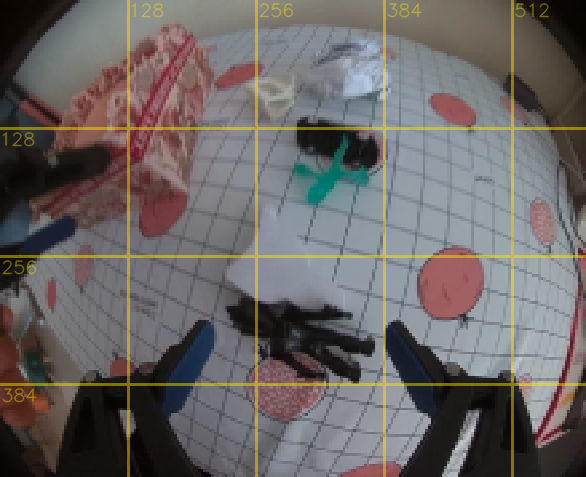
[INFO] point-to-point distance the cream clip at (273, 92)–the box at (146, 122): 13.2 centimeters
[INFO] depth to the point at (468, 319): 15.7 centimeters
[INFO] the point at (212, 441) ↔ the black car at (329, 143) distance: 30.3 centimeters
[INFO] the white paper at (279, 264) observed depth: 17.0 centimeters
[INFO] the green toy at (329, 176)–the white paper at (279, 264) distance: 8.5 centimeters
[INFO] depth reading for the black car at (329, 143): 17.5 centimeters
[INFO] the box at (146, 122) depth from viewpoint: 14.4 centimeters
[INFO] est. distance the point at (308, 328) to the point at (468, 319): 14.9 centimeters
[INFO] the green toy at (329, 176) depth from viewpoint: 18.0 centimeters
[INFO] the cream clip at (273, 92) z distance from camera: 19.2 centimeters
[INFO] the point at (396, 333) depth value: 9.0 centimeters
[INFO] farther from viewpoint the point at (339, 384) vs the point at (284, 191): the point at (284, 191)
